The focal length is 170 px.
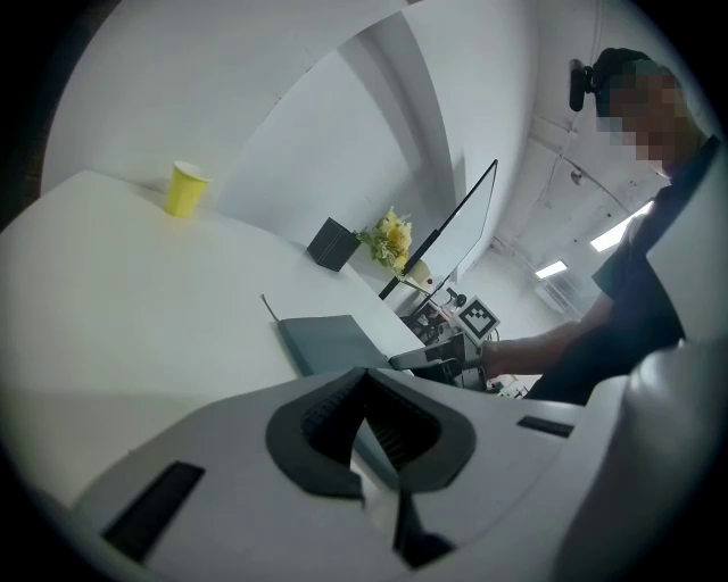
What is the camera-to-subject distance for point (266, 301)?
21.8 centimetres

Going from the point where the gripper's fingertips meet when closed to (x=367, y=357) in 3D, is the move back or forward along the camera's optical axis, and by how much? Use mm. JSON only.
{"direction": "forward", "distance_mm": 146}

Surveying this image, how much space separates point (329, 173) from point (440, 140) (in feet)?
1.80

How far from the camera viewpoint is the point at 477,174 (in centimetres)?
98.9

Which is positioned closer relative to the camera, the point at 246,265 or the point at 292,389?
the point at 292,389

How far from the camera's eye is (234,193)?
1.359ft

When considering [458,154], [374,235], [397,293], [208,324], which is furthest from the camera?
[397,293]

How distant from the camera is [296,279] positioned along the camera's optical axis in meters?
0.33

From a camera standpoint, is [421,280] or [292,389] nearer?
[292,389]

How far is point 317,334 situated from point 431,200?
4.187ft

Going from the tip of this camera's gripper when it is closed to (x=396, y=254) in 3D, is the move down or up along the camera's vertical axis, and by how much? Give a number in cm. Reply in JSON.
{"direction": "up", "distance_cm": 14.8}

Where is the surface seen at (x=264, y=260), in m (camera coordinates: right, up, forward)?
(-0.184, 0.051, 0.295)

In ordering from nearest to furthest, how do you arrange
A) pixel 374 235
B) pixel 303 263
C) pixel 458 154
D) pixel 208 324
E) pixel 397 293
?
pixel 208 324, pixel 303 263, pixel 374 235, pixel 458 154, pixel 397 293

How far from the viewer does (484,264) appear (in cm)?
426.9

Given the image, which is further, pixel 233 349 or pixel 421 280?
pixel 421 280

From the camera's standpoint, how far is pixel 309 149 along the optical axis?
1.521ft

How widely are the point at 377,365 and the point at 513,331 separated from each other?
536.3 cm

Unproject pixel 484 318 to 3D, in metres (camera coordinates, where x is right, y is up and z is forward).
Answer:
(0.198, -0.051, 0.245)

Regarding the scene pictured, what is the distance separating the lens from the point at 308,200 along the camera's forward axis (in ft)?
1.98

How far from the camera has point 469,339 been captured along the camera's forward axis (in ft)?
0.77

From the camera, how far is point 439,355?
245 mm

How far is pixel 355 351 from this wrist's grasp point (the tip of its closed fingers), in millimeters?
144

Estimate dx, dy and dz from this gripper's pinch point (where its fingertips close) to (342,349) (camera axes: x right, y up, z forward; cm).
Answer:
(-3.6, -3.4, 12.3)

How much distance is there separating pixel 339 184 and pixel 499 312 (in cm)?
512.4

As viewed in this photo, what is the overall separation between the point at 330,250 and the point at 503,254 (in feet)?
18.08

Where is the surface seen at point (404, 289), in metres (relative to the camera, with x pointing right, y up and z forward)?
(0.538, -0.018, 2.177)

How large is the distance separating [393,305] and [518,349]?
214.8 centimetres
